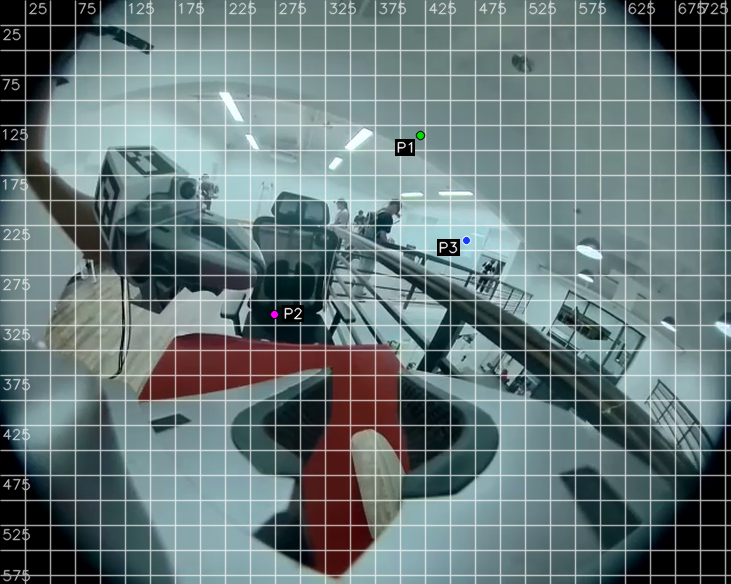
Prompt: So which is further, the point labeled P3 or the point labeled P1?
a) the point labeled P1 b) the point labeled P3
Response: b)

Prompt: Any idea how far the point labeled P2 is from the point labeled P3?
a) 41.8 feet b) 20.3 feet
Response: b)

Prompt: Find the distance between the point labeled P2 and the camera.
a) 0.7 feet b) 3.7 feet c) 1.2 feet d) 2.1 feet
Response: b)

